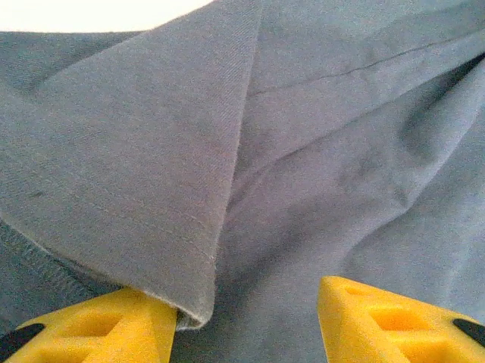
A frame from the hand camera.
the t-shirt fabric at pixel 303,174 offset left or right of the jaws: Right 2.9 cm
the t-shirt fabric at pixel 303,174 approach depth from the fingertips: 6.9 cm
